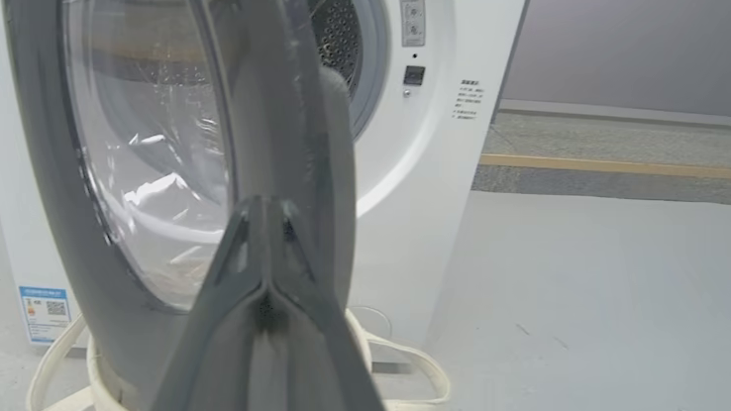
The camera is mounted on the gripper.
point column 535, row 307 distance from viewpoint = 1.024 m
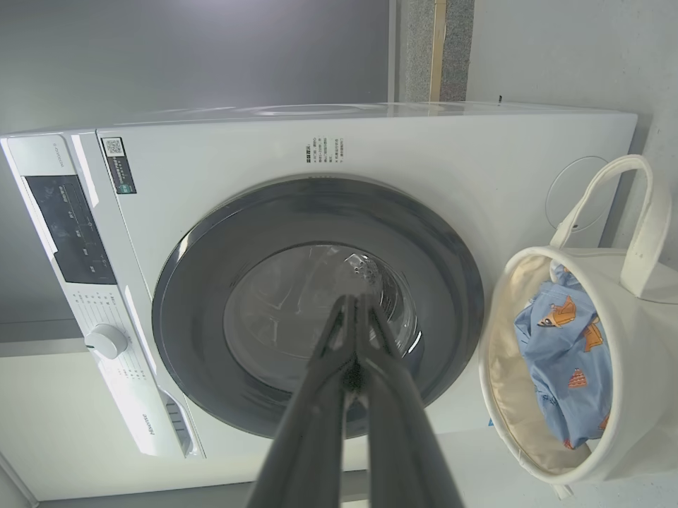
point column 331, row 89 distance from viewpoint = 1.310 m
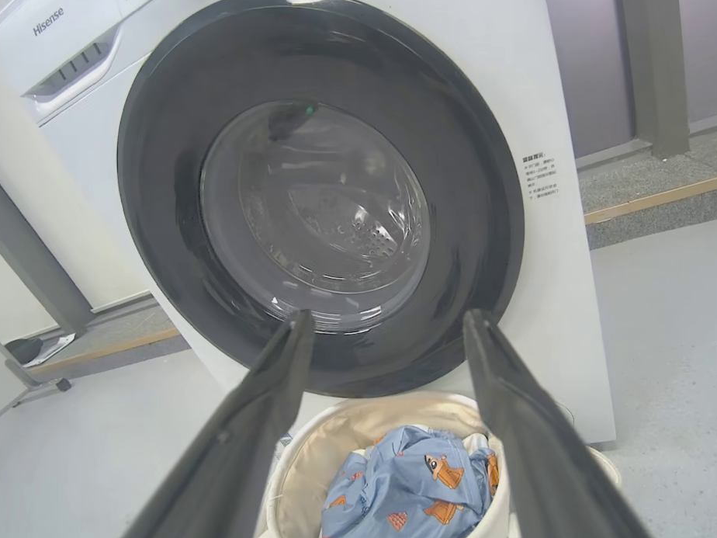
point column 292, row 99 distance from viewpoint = 0.397 m
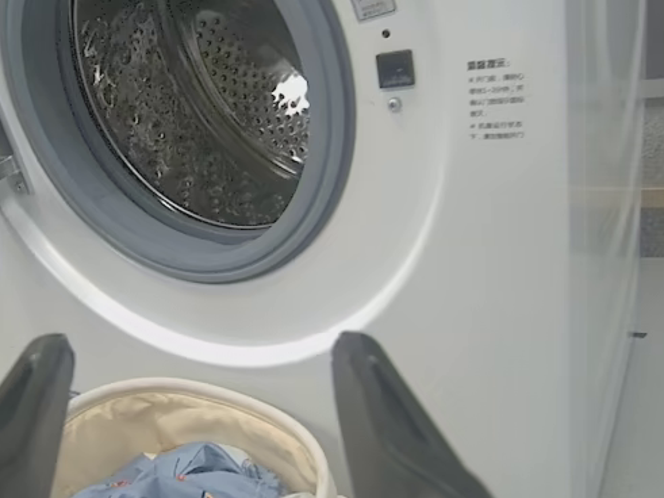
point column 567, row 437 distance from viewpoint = 0.491 m
